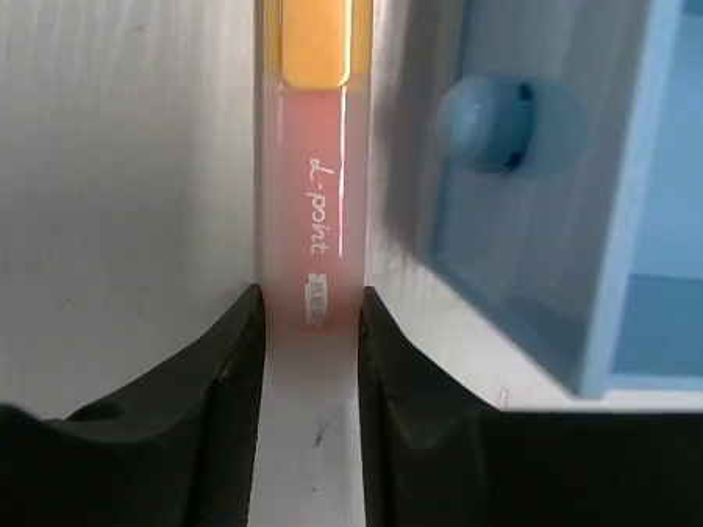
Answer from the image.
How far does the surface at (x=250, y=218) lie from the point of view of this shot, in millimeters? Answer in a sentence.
The z-distance from the camera to the surface at (x=250, y=218) is 145 millimetres.

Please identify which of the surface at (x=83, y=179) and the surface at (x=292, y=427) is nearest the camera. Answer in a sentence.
Weighing the surface at (x=83, y=179) against the surface at (x=292, y=427) for camera distance, the nearer is the surface at (x=83, y=179).

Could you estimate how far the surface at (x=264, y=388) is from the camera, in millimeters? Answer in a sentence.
Looking through the camera, the surface at (x=264, y=388) is about 155 millimetres away.

